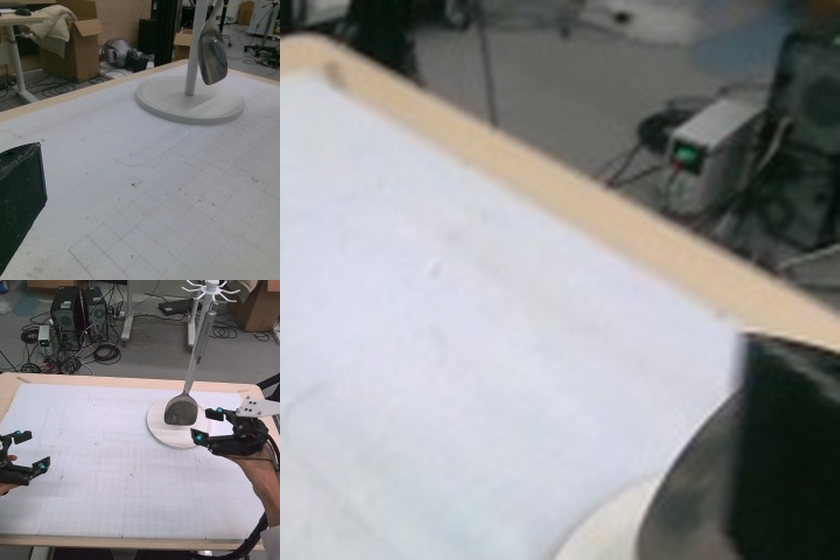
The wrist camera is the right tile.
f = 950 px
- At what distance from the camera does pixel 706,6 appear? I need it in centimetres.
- Roughly 287 cm from the viewpoint.
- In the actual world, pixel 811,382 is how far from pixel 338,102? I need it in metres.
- I'd say 0.62 m.
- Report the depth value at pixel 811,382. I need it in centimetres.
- 10 cm from the camera.
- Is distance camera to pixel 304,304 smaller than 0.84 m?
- yes
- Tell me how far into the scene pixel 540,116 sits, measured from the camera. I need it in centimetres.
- Somewhere near 224 cm.
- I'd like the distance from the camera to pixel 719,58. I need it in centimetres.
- Roughly 257 cm from the viewpoint.
